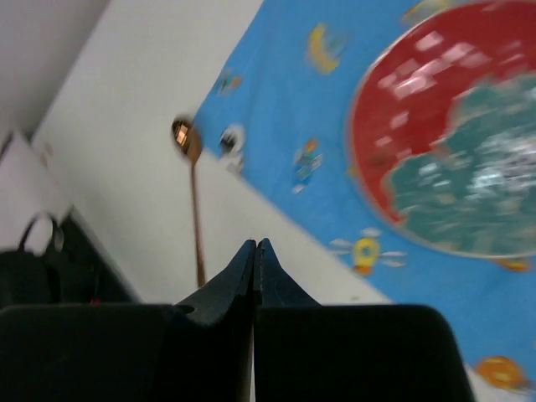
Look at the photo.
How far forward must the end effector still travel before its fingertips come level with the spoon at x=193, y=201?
About 7.1 inches.
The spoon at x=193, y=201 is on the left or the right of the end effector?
Left, as far as I can tell.
